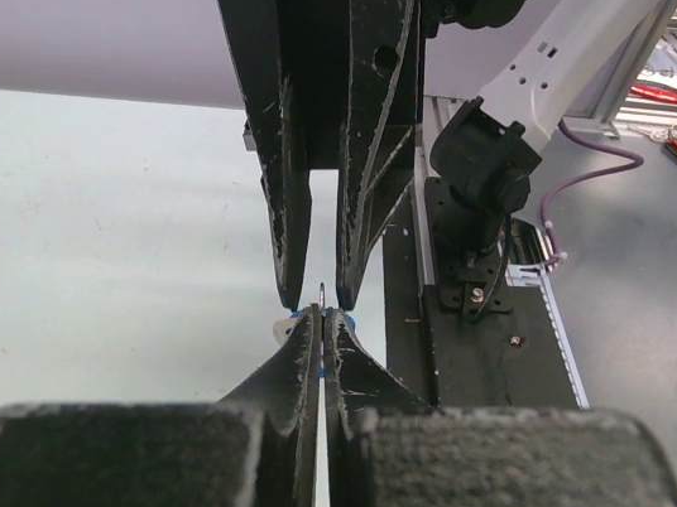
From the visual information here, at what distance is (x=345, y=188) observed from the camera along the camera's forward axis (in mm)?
162

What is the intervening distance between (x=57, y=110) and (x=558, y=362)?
67.6 centimetres

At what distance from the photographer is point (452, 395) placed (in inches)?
16.24

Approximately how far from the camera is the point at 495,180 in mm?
428

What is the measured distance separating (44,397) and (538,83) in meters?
0.468

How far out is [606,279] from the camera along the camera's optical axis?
524 millimetres

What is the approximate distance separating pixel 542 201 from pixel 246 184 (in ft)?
1.174

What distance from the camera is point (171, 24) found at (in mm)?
675

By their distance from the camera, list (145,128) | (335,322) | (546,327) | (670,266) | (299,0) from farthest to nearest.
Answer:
(145,128)
(670,266)
(546,327)
(299,0)
(335,322)

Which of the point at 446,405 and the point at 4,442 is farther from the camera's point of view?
the point at 446,405

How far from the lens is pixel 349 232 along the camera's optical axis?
0.161 metres

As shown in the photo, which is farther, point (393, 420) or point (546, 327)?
point (546, 327)

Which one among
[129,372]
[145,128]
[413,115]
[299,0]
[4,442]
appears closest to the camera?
[4,442]

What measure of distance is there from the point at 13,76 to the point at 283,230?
0.784 m

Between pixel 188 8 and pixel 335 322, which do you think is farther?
pixel 188 8

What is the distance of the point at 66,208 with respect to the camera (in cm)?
52.6

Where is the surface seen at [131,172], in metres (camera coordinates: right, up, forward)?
(-0.244, 0.096, 0.576)

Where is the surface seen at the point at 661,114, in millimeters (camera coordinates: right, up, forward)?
(511, 221, 788)

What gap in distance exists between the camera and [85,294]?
451 mm

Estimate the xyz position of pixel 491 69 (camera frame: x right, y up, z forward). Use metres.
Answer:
(0.224, 0.268, 0.725)

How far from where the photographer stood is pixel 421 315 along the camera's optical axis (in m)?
0.482

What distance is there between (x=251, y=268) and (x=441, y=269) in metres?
0.189

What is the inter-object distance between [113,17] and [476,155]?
1.802ft
